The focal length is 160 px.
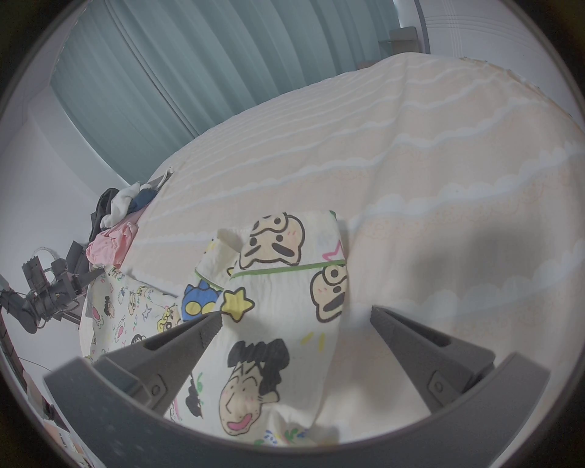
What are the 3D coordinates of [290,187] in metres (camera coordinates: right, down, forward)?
(-0.002, -0.053, 0.177)

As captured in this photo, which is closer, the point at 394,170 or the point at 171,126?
the point at 394,170

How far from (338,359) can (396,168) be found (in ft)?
0.506

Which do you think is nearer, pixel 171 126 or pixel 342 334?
pixel 342 334

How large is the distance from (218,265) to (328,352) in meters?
0.114

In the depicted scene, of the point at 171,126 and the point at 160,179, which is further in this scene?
the point at 171,126

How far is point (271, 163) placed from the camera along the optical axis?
0.230 meters

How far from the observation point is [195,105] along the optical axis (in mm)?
913

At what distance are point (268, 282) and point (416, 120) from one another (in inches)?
9.17

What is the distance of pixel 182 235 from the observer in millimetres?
222

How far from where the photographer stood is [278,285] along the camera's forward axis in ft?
0.314

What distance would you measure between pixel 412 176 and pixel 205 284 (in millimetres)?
203

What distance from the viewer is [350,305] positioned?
0.088 m

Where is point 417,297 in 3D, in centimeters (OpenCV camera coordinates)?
(7.2, 3.6, 7.2)

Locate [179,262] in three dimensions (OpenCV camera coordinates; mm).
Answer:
(-157, 39, 188)

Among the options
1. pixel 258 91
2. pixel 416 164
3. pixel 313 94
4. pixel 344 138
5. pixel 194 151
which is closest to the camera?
pixel 416 164

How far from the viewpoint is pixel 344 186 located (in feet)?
0.469

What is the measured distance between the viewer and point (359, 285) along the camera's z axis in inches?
3.61

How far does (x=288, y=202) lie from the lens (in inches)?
6.46

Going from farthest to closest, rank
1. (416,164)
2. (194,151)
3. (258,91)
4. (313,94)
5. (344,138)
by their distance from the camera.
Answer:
(258,91) → (194,151) → (313,94) → (344,138) → (416,164)

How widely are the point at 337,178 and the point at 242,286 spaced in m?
0.132

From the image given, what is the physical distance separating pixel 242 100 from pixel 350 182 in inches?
50.79

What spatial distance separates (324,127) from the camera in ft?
0.761
